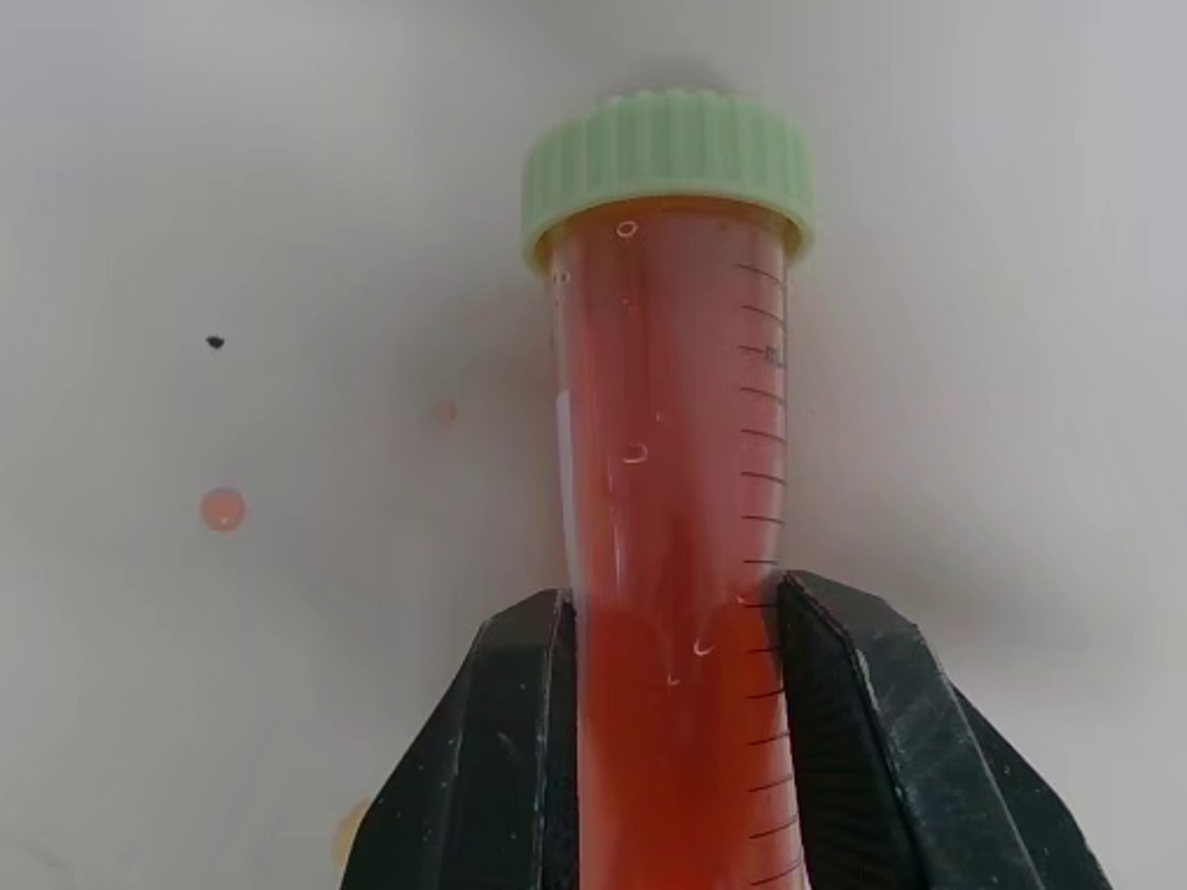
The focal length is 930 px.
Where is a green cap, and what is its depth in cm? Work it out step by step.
Location: (650, 143)
Opposite edges: (523, 184), (812, 166)
Span in pixels = sqrt((812 - 523)^2 + (184 - 166)^2) = 290 px
Physical span ≈ 3.2 cm
Distance from the camera = focal length * physical span / span in pixels = 930 * 3.2 / 290 = 10.3 cm
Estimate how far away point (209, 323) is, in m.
0.13
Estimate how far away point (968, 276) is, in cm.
12.1
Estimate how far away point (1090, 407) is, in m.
0.12
